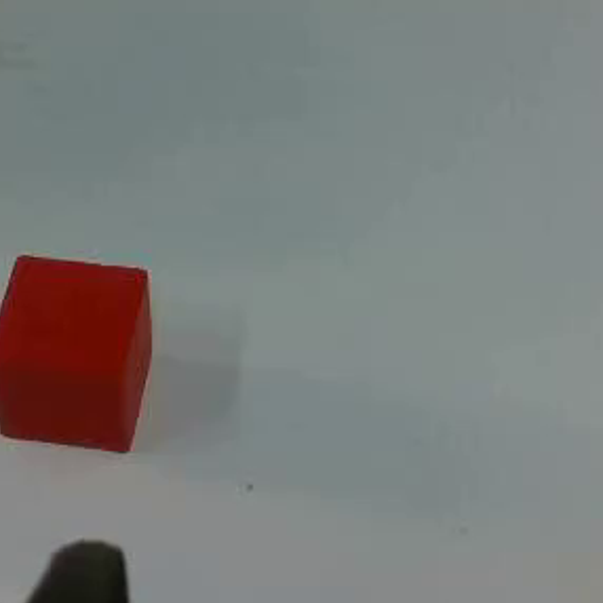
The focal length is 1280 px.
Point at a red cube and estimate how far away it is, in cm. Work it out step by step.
Location: (70, 344)
Opposite edges: (57, 441), (80, 261)
Size in pixels = √((80 − 57)² + (441 − 261)²) = 181 px
Actual size ≈ 6.5 cm
Depth = focal length × actual size / size in pixels = 1280 × 6.5 / 181 = 46.0 cm
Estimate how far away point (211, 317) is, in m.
0.499
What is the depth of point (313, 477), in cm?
45.1
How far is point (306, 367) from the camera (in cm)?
48.2
